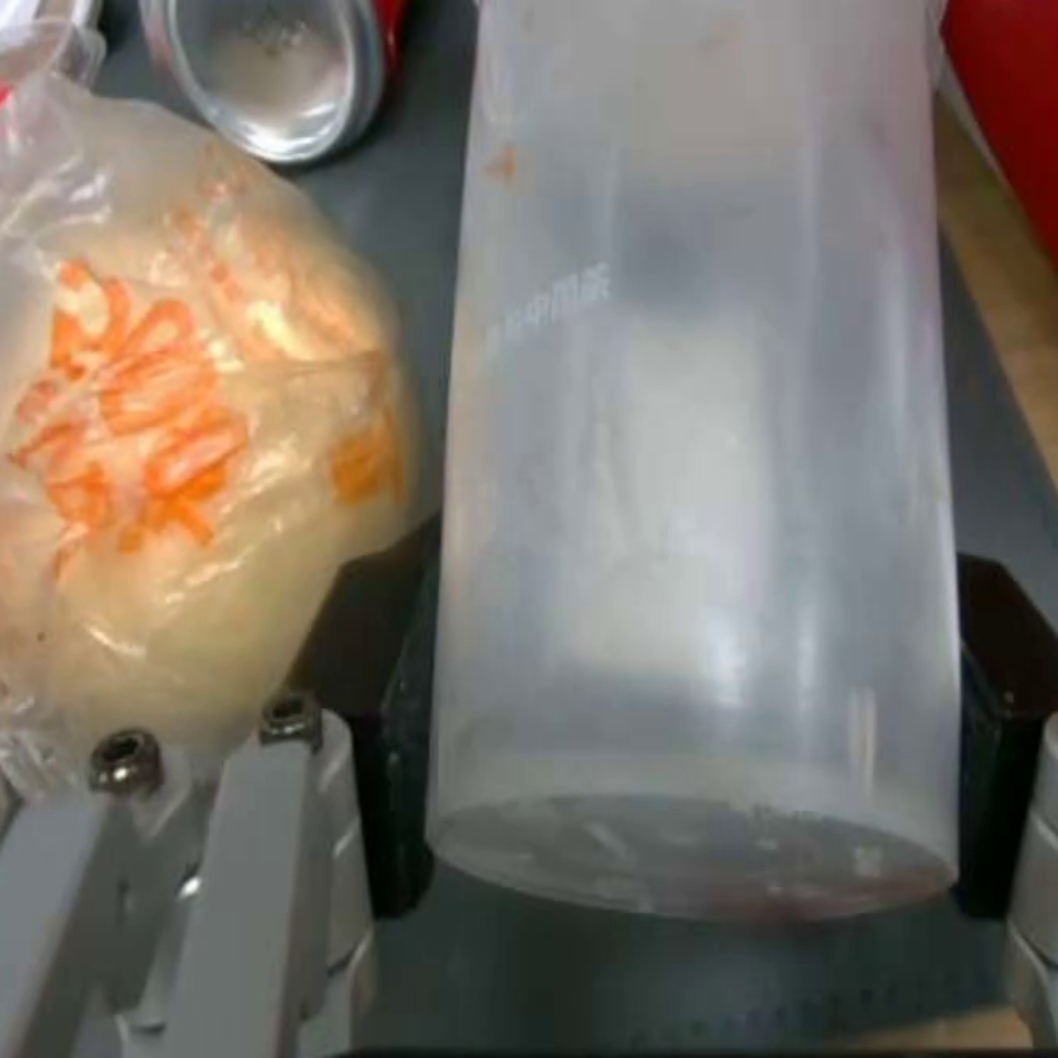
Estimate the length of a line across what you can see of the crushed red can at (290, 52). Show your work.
True span ≈ 6.2 cm
Edges: (152, 52), (398, 52)
Apparent span = 398 − 152 = 246 px
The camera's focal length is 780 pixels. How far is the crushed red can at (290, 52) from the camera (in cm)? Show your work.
Depth = focal length × true span ÷ apparent span = 780 × 6.2 ÷ 246 = 19.7 cm
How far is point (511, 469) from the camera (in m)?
0.088
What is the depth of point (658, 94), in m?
0.090
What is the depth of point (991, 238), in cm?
15.9
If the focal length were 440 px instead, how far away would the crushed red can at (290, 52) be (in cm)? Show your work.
Depth = focal length × true span ÷ apparent span = 440 × 6.2 ÷ 246 = 11.1 cm
